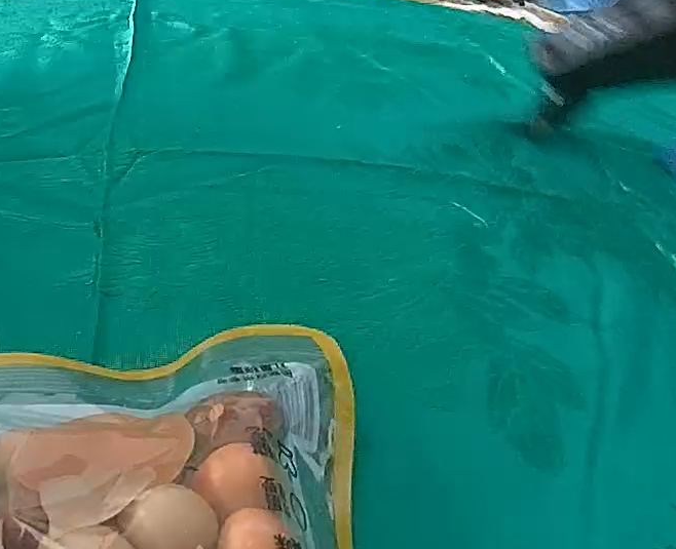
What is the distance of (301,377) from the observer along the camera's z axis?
0.131 metres

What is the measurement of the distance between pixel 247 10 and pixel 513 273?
0.978 ft

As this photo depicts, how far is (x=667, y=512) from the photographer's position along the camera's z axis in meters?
0.145

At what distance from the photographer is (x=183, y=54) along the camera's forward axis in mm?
323

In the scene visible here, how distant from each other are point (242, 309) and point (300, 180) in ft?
0.249

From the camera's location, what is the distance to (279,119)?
269 millimetres

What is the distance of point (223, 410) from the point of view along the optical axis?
0.109m

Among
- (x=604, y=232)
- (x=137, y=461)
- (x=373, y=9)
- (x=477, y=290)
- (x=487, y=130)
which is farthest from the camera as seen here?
(x=373, y=9)

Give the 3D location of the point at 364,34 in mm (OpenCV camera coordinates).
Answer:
(26, -163, 408)

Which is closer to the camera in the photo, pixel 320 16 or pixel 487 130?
pixel 487 130

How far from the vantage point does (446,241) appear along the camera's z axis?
21.5 cm

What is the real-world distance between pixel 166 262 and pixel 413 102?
186 mm

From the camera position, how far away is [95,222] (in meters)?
0.188

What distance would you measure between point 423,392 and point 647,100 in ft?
1.485

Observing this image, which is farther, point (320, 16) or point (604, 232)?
point (320, 16)

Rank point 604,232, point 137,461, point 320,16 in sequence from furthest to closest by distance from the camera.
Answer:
point 320,16
point 604,232
point 137,461

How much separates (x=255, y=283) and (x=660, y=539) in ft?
0.423

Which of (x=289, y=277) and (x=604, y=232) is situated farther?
(x=604, y=232)

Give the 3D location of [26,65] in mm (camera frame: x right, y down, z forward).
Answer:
(-153, -121, 297)

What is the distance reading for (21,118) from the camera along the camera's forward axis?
244mm

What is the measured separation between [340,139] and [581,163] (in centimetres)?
13.3

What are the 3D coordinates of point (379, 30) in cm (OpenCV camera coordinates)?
(3.7, -17.3, 42.4)

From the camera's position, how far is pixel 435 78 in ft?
1.170
